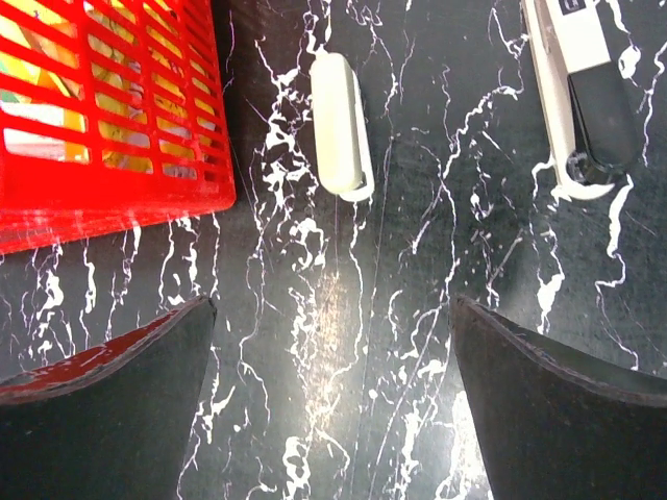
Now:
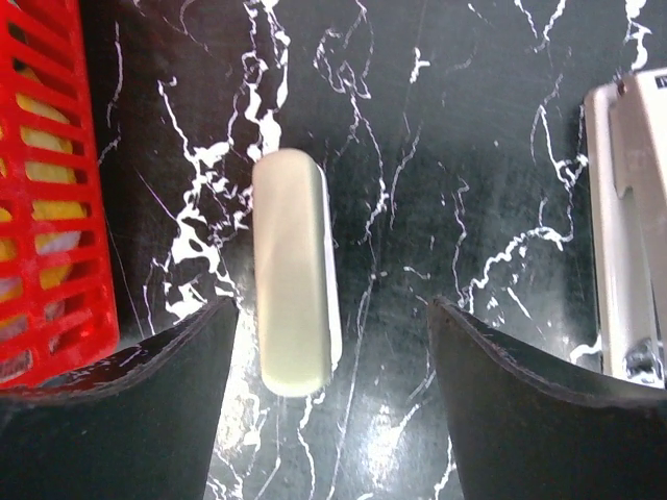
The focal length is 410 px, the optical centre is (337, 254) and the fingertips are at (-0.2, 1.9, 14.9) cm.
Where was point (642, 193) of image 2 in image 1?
[553, 51]
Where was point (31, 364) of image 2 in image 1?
[196, 177]
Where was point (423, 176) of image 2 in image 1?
[419, 67]
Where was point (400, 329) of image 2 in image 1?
[412, 170]
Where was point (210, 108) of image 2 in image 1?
[285, 50]
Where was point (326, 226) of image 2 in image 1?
[357, 98]
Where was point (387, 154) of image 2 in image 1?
[395, 58]
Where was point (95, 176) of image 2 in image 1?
[221, 98]
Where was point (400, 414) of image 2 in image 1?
[417, 229]
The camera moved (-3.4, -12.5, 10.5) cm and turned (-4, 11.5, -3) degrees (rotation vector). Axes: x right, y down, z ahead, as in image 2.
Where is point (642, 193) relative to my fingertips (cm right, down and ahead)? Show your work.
Same point in image 1: (553, 51)
Lens distortion: small
With the camera's turn undone = (553, 51) rotated by (4, -11.5, 3) degrees = (472, 42)
Shift in x = 472 - 642 = -170 px
Pixels from centre = 472 - 337 = 135 px
Depth = (focal length * move right - pixels from centre * move ahead) / shift = (410 * (-3.4) - 135 * 10.5) / (-170) = (-1394 - 1417.5) / (-170) = -2811.5 / (-170) = 16.5 cm
Right of the camera ~ 12.5 cm
Down from the camera ~ -2.5 cm
From the fingertips = (right, down, depth) - fingertips = (12.5, -2.5, 16.5) - (-0.2, 1.9, 14.9) = (12.7, -4.4, 1.6) cm
Between the fingers? no
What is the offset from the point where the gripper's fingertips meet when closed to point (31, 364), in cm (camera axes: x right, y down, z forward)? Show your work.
Same point in image 1: (196, 177)
Lens distortion: small
With the camera's turn undone = (196, 177) rotated by (4, -11.5, 3) degrees = (98, 127)
Shift in y = 127 - 364 = -237 px
Pixels from centre = 127 - 254 = -127 px
Depth = (focal length * move down - pixels from centre * move ahead) / shift = (410 * (-12.5) - (-127) * 10.5) / (-237) = (-5125 - (-1333.5)) / (-237) = -3791.5 / (-237) = 16.0 cm
Right of the camera ~ -12.1 cm
Down from the camera ~ 4.4 cm
From the fingertips = (right, down, depth) - fingertips = (-12.1, 4.4, 16.0) - (-0.2, 1.9, 14.9) = (-11.9, 2.5, 1.1) cm
Between the fingers? no
